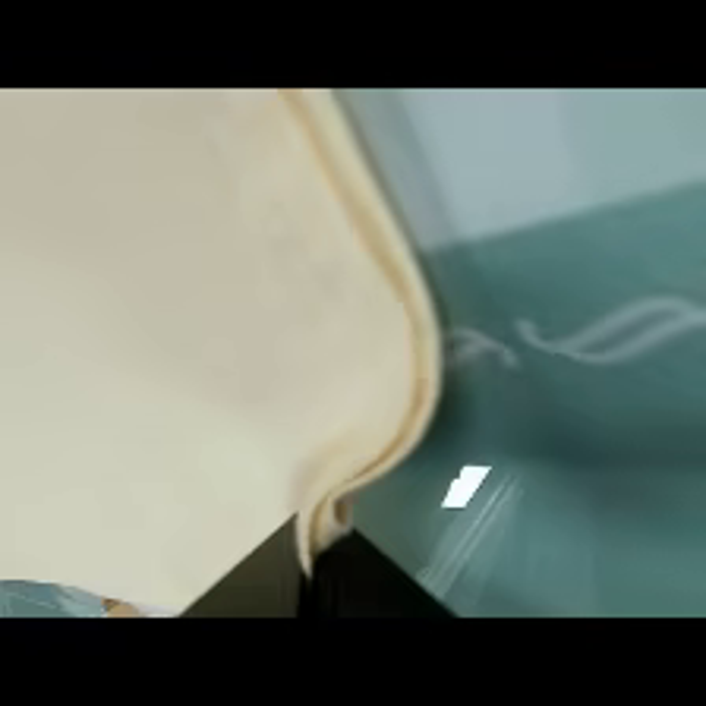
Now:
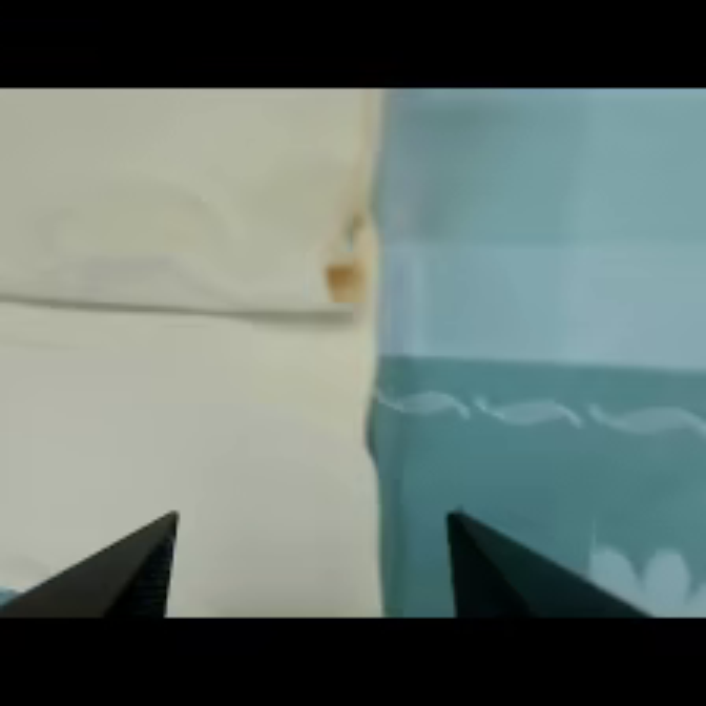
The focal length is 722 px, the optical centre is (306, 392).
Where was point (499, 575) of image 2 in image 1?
on the gripper
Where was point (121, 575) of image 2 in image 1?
on the gripper
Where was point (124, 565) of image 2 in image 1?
on the gripper
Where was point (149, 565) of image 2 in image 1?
on the gripper
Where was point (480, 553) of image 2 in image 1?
on the gripper
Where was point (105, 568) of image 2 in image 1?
on the gripper
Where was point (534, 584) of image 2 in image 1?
on the gripper
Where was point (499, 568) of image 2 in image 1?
on the gripper
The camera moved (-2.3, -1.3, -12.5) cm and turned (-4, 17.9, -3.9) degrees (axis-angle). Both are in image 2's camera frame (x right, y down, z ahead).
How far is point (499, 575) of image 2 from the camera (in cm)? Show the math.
In image 1: it moves with the camera, so can't triangulate
Estimated depth ≈ 15.8 cm
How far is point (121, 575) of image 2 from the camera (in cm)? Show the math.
In image 1: it moves with the camera, so can't triangulate
Estimated depth ≈ 15.0 cm
